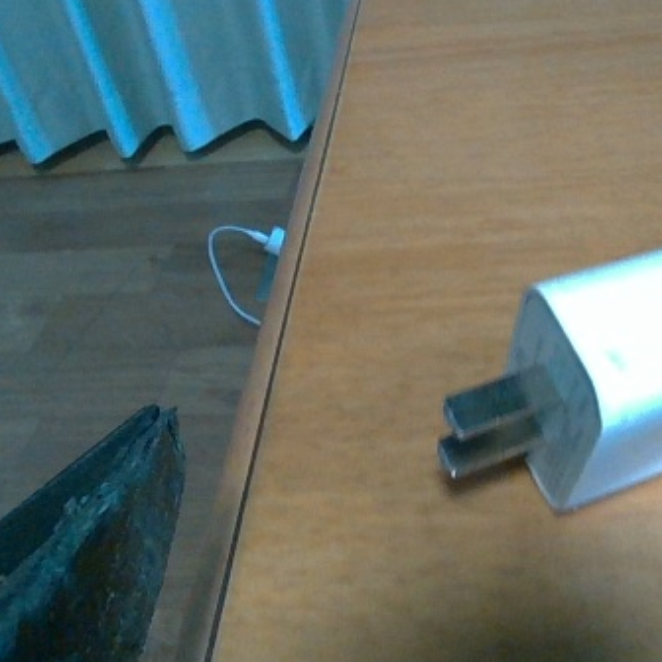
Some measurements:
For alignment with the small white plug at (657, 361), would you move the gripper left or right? right
